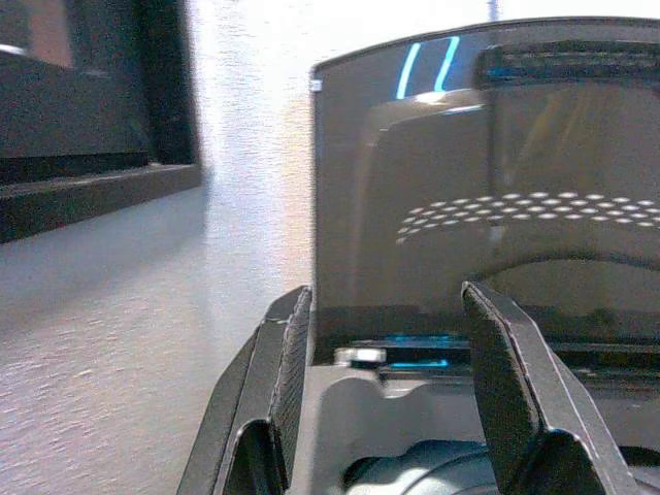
### pale wall visible? Yes or no?
Yes

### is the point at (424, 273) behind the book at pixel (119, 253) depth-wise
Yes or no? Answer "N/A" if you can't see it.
N/A

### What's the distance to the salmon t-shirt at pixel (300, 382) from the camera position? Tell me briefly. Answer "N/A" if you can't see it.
N/A

